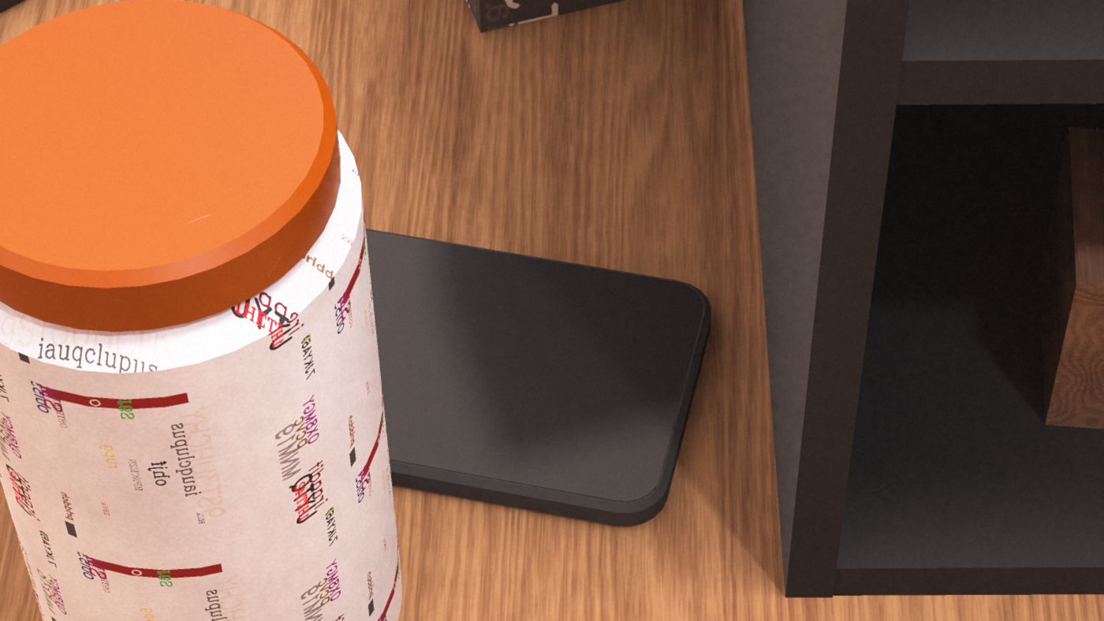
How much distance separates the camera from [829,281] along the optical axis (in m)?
0.454

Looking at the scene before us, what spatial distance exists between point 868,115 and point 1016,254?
0.567 ft

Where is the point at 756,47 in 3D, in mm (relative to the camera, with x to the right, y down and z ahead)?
(51, -65, 608)

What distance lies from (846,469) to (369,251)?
0.147 meters

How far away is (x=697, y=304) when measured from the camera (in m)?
0.577

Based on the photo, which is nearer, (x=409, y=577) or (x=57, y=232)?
(x=57, y=232)

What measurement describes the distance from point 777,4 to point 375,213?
123 millimetres

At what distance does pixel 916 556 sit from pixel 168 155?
198mm

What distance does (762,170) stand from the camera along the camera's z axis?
590 millimetres

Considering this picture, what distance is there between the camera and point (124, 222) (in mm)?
405

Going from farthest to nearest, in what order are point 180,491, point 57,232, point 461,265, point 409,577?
point 461,265
point 409,577
point 180,491
point 57,232

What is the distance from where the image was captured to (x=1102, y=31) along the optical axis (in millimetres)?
417

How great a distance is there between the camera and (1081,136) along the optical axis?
543mm

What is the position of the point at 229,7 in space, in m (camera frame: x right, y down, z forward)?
(-0.087, -0.082, 0.661)

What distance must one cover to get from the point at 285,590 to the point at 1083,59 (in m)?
0.179

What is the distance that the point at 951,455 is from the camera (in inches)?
21.43

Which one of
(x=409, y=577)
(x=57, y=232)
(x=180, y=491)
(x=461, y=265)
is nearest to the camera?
(x=57, y=232)

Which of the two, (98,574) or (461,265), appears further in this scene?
(461,265)

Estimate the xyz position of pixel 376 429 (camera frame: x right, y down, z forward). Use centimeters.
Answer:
(-3.4, 2.3, 47.1)

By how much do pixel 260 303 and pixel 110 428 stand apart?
3.5cm

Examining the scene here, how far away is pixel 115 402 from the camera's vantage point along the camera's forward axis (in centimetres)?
41.6

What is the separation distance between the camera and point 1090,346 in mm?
528
